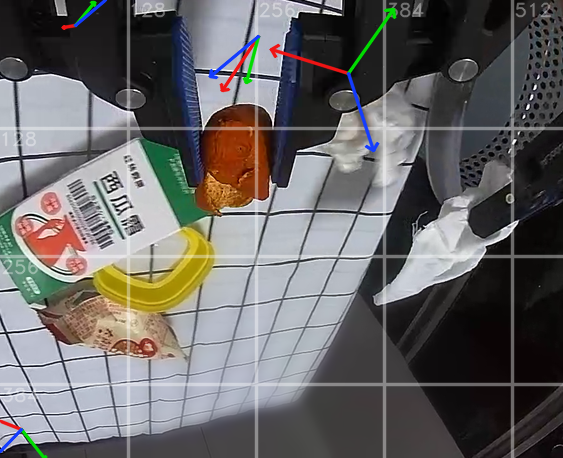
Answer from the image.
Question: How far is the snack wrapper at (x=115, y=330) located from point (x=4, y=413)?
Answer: The distance from the snack wrapper at (x=115, y=330) to point (x=4, y=413) is 189 mm.

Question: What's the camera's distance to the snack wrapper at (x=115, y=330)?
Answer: The z-distance from the camera to the snack wrapper at (x=115, y=330) is 257 mm.

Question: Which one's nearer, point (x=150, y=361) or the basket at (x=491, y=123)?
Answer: Between point (x=150, y=361) and the basket at (x=491, y=123), the one more in the foreground is point (x=150, y=361).

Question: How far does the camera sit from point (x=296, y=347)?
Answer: The distance between the lens and point (x=296, y=347) is 398 mm.

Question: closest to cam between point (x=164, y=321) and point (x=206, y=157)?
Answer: When point (x=164, y=321) and point (x=206, y=157) are compared by distance to the camera, the closer is point (x=206, y=157).

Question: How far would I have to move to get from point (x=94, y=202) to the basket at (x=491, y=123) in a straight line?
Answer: Going straight from point (x=94, y=202) to the basket at (x=491, y=123) covers 456 mm.

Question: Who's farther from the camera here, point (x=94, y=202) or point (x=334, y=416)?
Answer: In terms of distance to the camera, between point (x=94, y=202) and point (x=334, y=416) the larger belongs to point (x=334, y=416).

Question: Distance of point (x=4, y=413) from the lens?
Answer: The depth of point (x=4, y=413) is 279 mm.

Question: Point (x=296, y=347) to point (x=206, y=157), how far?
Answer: As the crow flies, point (x=296, y=347) to point (x=206, y=157) is 325 mm.

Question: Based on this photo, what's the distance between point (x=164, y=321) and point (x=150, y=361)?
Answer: Point (x=150, y=361) lies at a distance from point (x=164, y=321) of about 72 mm.

